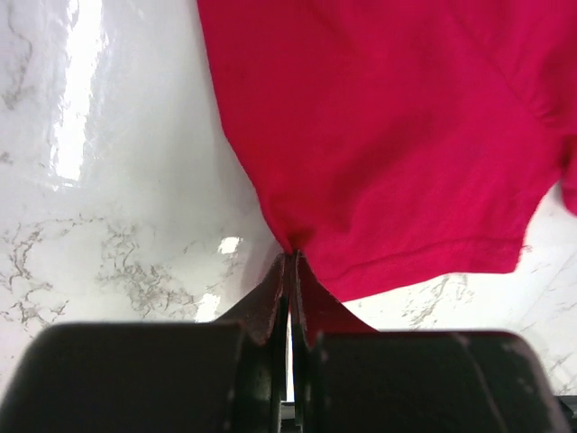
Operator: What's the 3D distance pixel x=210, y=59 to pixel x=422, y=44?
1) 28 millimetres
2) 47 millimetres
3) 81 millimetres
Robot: 3
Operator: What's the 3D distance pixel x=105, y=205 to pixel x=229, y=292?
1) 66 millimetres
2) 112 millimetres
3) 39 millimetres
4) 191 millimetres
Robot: 1
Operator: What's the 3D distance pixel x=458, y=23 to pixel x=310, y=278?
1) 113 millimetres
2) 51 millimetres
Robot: 1
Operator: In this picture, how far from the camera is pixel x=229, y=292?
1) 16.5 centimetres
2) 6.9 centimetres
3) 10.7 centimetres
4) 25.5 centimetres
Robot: 1
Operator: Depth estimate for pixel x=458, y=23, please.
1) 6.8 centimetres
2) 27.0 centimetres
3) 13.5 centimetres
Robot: 3
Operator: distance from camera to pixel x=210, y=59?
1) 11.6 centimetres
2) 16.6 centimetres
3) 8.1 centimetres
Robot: 1
